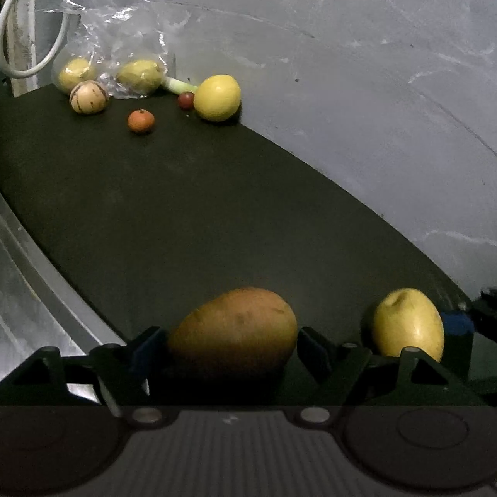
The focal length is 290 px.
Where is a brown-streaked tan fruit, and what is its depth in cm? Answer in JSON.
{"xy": [242, 333], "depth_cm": 12.6}
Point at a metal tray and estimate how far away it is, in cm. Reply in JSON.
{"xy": [28, 314], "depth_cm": 15.1}
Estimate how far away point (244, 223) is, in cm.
23.9
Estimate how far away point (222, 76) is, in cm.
29.3
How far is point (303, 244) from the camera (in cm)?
24.0
